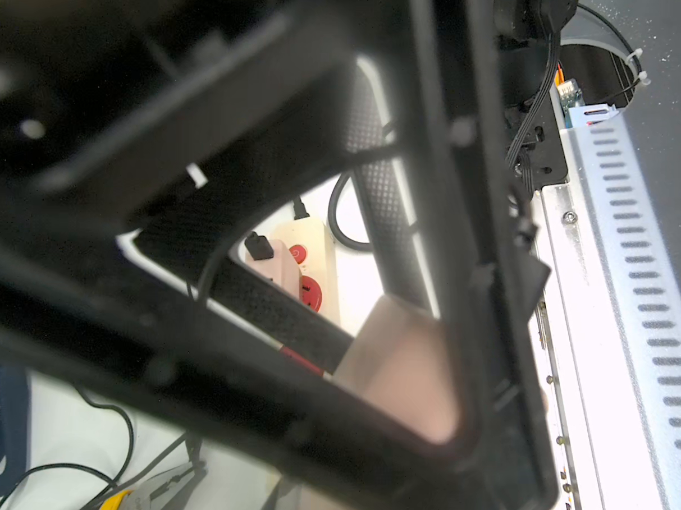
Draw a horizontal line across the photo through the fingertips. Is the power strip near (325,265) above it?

Yes

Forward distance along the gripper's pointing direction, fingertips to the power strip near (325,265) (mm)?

212 mm

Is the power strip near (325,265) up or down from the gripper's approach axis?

Down

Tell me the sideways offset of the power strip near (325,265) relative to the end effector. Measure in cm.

Left 3.9 cm

